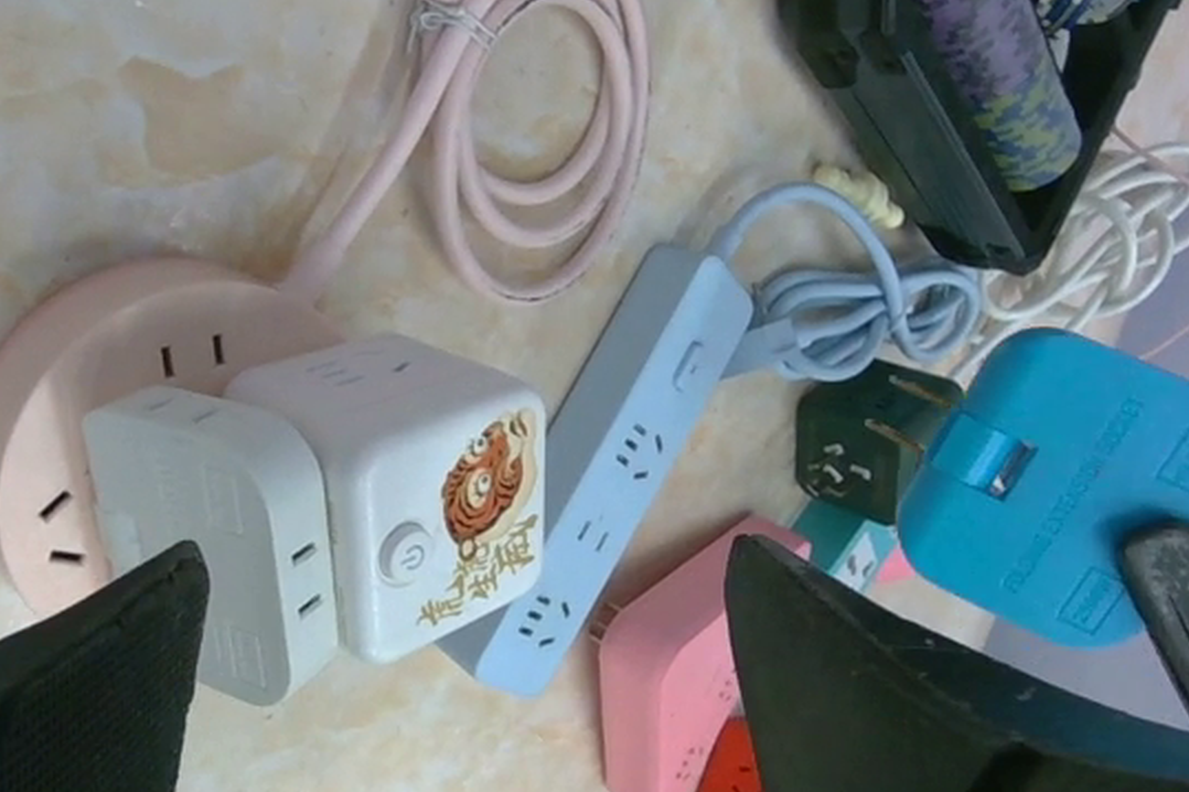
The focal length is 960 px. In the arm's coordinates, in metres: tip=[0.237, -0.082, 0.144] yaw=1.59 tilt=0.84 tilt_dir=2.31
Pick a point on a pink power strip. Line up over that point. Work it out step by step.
Pink power strip: pixel (667, 665)
Going straight down, the gripper lands at: (303, 463)
Offset right in the image ~ 0.184 m
Offset up in the image ~ -0.150 m
Image right, in the arm's axes = (cos(yaw), sin(yaw)) = (cos(1.59), sin(1.59)) = (-0.019, 1.000)
Image up, in the arm's axes = (-sin(yaw), cos(yaw)) = (-1.000, -0.019)
Move = offset right * image right + offset up * image up = 0.184 * (-0.019, 1.000) + (-0.150) * (-1.000, -0.019) = (0.147, 0.187) m
New position = tip + move = (0.237, -0.082) + (0.147, 0.187) = (0.384, 0.105) m
Length of the move = sqrt(0.147**2 + 0.187**2) = 0.238 m
Lined up to begin with (within 0.02 m)? 0.238 >= 0.02, so no
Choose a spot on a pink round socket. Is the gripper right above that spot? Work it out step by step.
Pink round socket: pixel (173, 323)
Going straight down, the gripper lands at: (303, 463)
Offset right in the image ~ -0.001 m
Offset up in the image ~ 0.018 m
Image right, in the arm's axes = (cos(yaw), sin(yaw)) = (cos(1.59), sin(1.59)) = (-0.019, 1.000)
Image up, in the arm's axes = (-sin(yaw), cos(yaw)) = (-1.000, -0.019)
Move = offset right * image right + offset up * image up = -0.001 * (-0.019, 1.000) + 0.018 * (-1.000, -0.019) = (-0.018, -0.001) m
New position = tip + move = (0.237, -0.082) + (-0.018, -0.001) = (0.219, -0.083) m
Length of the move = sqrt((-0.018)**2 + (-0.001)**2) = 0.018 m
Lined up (within 0.02 m)? 0.018 < 0.02, so yes
